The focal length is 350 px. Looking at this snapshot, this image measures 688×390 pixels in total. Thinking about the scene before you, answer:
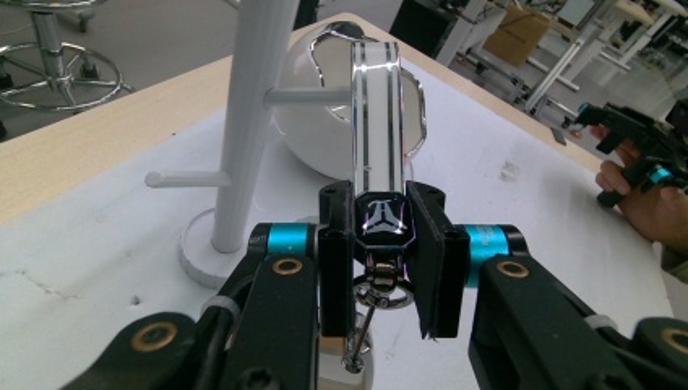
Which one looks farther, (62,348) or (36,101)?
(36,101)

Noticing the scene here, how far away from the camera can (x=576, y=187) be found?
489 millimetres

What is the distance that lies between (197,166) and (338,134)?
124mm

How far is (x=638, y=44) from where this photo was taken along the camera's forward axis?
377.4 cm

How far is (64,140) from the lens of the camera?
278mm

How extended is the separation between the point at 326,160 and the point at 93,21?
5.265ft

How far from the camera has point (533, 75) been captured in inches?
107.33

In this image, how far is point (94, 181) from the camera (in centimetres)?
24.6

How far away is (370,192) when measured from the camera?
86 mm

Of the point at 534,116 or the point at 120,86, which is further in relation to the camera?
the point at 534,116

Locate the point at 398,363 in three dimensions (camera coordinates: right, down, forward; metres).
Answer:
(0.036, 0.112, 0.235)

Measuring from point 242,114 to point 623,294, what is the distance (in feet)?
1.393

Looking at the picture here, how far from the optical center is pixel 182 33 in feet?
5.024

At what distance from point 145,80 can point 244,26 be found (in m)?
1.368

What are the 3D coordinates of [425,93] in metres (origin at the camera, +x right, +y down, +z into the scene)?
(0.120, -0.149, 0.516)

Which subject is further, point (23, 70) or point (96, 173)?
point (23, 70)

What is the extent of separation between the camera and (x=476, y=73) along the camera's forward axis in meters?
2.384
